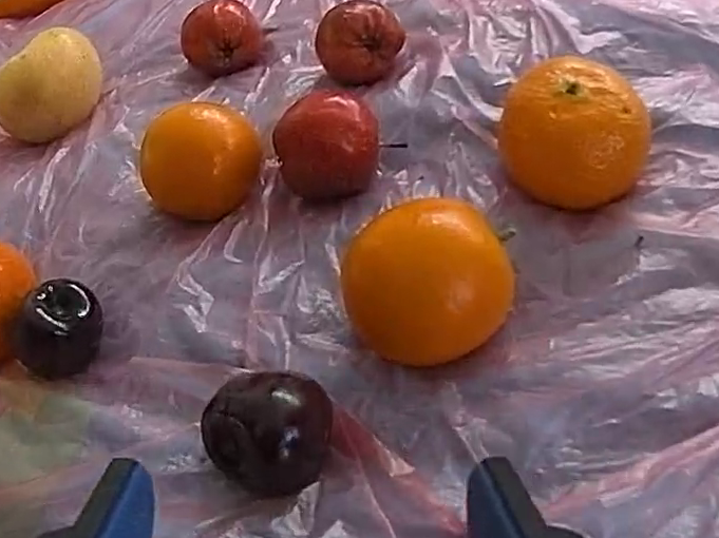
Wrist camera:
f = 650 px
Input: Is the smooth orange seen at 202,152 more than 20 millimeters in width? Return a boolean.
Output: True
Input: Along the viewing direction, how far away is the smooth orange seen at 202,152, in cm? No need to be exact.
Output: ~19 centimeters
